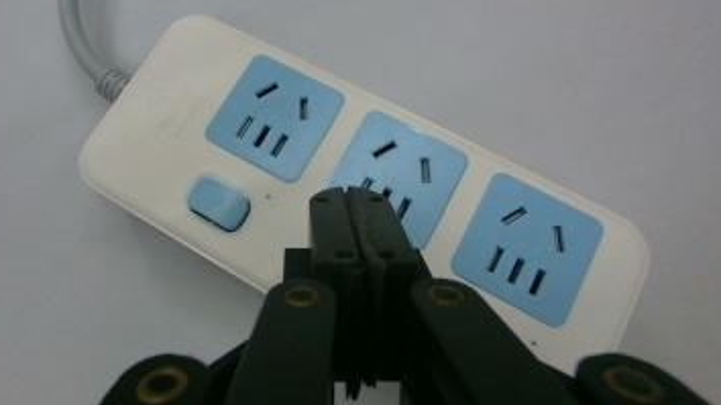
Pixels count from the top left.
where is the power strip at (235, 131) relative to the blue switch at (218, 202) in camera left/right, up/down, forward/back terms? In centimetres, please. Positive means left and up and forward.

[-0.4, 2.2, 0.7]

In the robot's view, is the blue switch narrower than 3 cm? (yes/no)

yes

